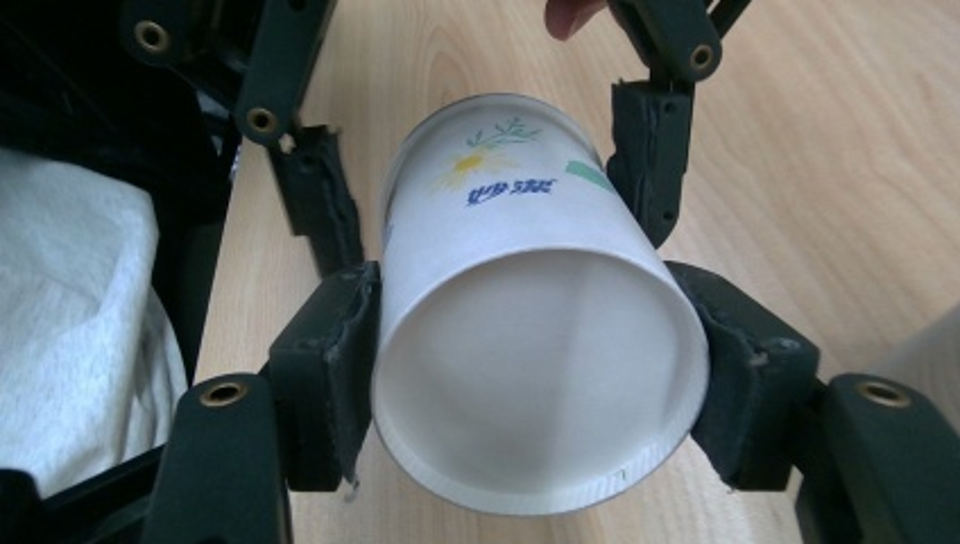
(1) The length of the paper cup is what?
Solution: 7.8cm
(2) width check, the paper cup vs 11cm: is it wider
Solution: No
